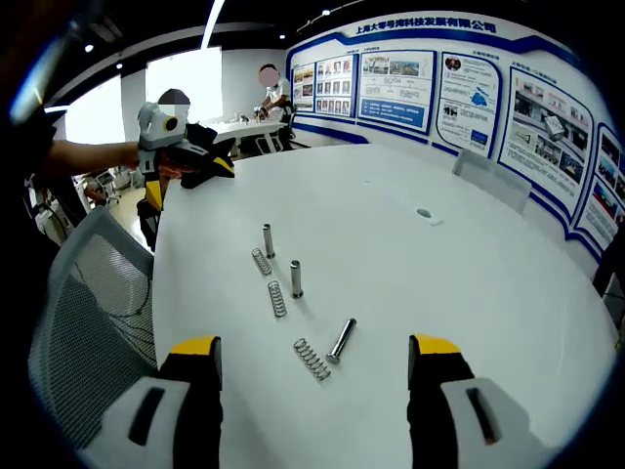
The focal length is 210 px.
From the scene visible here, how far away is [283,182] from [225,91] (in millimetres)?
4358

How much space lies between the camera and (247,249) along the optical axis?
13.50 inches

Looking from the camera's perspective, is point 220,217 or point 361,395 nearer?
point 361,395

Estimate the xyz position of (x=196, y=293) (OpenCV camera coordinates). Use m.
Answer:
(-0.175, 0.077, 0.260)

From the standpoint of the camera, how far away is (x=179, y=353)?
7.8 centimetres

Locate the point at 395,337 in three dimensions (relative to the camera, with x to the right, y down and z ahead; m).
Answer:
(0.098, 0.118, 0.220)

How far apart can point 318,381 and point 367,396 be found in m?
0.05

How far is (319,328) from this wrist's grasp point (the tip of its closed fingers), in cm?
11.5

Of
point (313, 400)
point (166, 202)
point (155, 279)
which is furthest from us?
point (166, 202)

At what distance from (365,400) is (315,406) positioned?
5.1 centimetres

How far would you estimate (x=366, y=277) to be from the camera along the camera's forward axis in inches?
11.79

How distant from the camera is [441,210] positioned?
0.49m

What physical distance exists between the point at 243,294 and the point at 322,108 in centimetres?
379.3

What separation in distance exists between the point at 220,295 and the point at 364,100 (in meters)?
3.03

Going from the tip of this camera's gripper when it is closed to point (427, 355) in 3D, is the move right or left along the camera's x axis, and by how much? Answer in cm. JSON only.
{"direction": "right", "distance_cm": 5.3}

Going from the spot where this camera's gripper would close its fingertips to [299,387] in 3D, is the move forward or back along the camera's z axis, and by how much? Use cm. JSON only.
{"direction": "forward", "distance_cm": 4.8}

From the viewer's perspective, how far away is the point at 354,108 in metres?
2.57

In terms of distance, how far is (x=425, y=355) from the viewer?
0.08 meters

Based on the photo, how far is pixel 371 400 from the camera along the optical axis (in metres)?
0.16

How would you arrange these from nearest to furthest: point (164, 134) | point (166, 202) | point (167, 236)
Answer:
point (164, 134) < point (167, 236) < point (166, 202)

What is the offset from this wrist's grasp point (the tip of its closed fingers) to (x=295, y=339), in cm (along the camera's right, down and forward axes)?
(-2.8, 5.2, 9.4)

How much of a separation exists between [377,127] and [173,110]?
2.75 metres

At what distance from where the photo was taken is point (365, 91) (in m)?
2.25

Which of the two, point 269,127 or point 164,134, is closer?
point 164,134

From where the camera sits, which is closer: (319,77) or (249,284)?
(249,284)

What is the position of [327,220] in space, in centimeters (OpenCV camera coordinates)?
(2.4, -4.3, 42.2)

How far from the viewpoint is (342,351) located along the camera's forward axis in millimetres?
208
